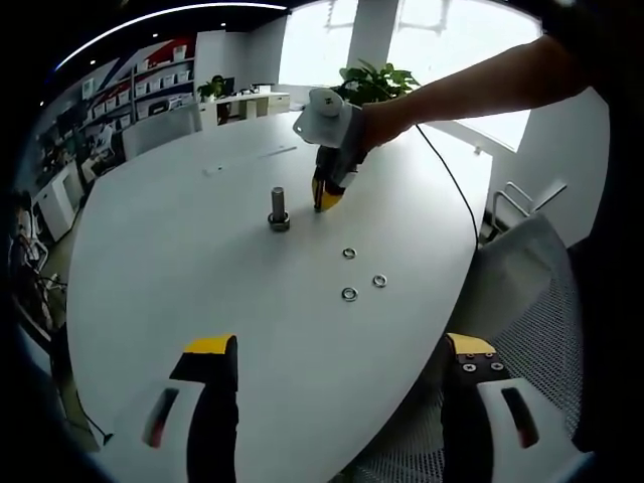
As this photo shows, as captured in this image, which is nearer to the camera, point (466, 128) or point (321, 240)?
point (321, 240)

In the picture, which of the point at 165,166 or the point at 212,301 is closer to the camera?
the point at 212,301

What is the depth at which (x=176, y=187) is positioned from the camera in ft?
1.293

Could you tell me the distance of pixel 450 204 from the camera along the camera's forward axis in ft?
1.540

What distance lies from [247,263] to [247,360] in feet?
0.433

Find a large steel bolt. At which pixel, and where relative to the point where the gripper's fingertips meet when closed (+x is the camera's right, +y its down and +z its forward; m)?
(280, 209), offset (-0.082, -0.113, 0.187)

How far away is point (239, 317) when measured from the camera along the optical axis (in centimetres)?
21.2

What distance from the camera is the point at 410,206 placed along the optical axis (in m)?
0.426

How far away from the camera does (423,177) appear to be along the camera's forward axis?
1.865 ft

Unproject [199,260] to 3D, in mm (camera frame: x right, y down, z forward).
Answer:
(-190, 19, 259)

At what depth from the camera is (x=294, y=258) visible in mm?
286

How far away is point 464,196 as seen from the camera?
0.520 meters

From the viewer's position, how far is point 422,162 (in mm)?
684

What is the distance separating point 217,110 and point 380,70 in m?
2.489

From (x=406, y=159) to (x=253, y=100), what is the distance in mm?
2533

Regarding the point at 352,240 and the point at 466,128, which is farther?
the point at 466,128

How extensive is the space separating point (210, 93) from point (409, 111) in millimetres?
2876

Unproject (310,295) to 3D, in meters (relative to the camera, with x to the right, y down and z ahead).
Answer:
(-0.028, 0.058, 0.248)
